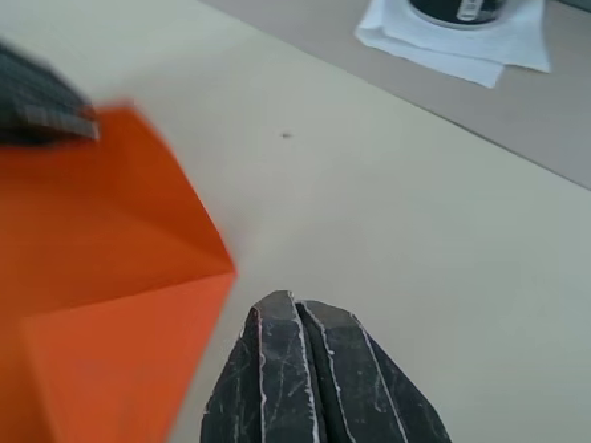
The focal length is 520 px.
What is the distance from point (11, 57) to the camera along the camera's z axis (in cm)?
13.0

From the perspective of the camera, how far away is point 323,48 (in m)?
0.244

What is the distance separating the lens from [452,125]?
21.7 centimetres

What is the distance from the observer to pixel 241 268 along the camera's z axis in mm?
152

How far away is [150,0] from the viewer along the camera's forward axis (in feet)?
0.838

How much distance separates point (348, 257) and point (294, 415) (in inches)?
4.08

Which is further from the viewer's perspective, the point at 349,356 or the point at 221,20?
the point at 221,20

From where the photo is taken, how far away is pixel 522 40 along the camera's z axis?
0.266 m

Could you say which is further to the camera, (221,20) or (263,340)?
(221,20)

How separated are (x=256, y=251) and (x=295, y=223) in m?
0.018

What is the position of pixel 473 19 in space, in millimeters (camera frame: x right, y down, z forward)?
(87, -99, 265)

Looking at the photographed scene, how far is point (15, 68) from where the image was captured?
130mm

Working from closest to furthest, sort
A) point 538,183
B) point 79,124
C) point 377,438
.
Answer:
point 377,438
point 79,124
point 538,183

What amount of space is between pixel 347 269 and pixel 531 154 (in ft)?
0.331

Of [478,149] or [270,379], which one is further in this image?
[478,149]

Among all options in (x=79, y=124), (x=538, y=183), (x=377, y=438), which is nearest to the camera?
(x=377, y=438)

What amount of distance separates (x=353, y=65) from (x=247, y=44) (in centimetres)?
4.9

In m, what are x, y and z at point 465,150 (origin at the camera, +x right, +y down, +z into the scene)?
(0.066, -0.027, 0.207)

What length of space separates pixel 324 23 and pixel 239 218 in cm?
13.8

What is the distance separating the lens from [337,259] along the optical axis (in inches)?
6.34

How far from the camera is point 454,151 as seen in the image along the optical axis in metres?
0.206

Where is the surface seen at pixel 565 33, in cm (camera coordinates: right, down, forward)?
(13.6, -9.4, 27.4)

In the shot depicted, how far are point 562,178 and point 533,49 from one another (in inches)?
3.56
